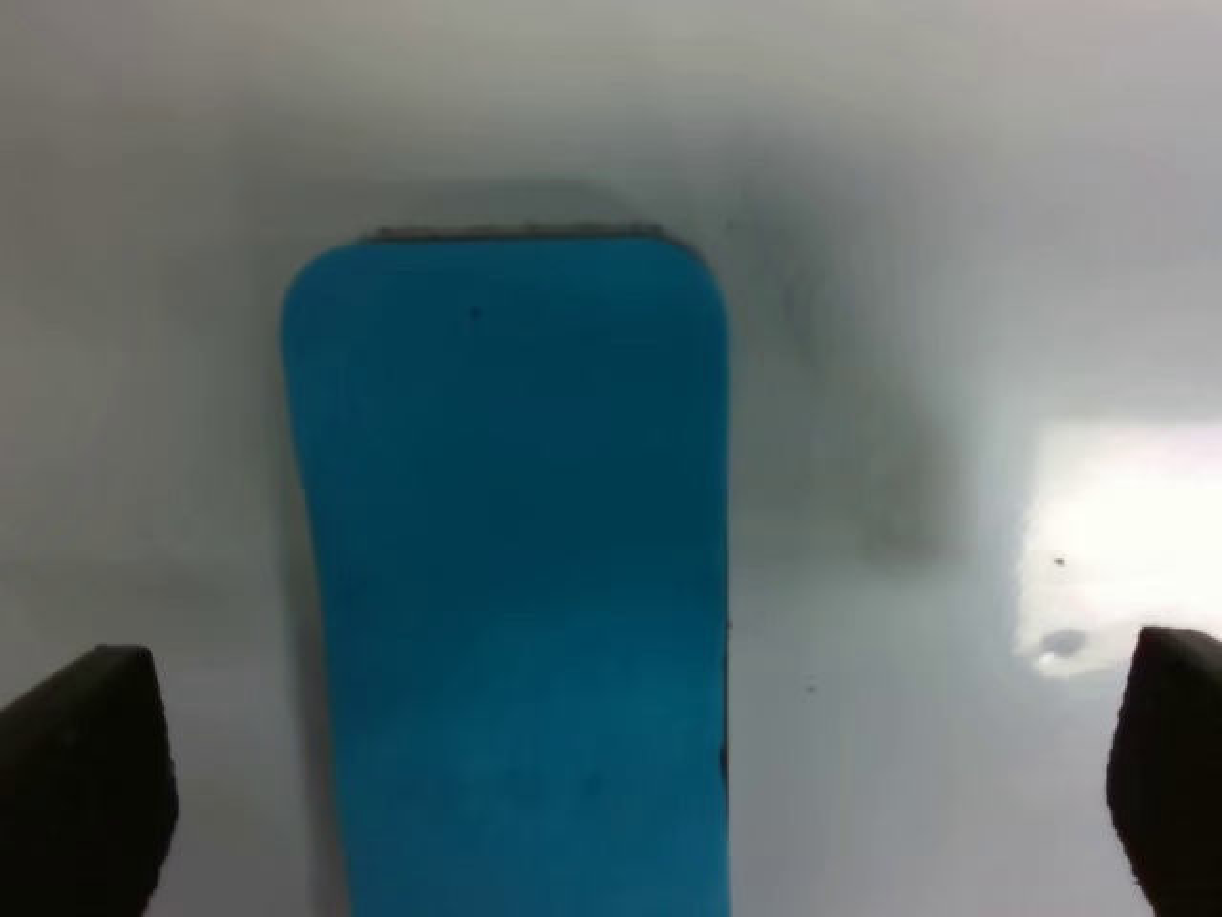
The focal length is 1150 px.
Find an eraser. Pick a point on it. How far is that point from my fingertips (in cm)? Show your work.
Where the fingertips would meet: pixel (651, 761), depth ≈ 12.0 cm
Eraser: pixel (518, 575), depth ≈ 14.0 cm
Ahead = object depth - fingertip depth = 14.0 - 12.0 = 2.0 cm
Right of the fingertips ≈ -1.5 cm
Down from the fingertips ≈ -1.7 cm
Distance = sqrt(ahead^2 + right^2 + down^2) = sqrt(2.0^2 + (-1.5)^2 + (-1.7)^2) = 3.0 cm
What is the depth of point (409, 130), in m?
0.138
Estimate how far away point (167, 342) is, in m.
0.153
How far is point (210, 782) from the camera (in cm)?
17.3
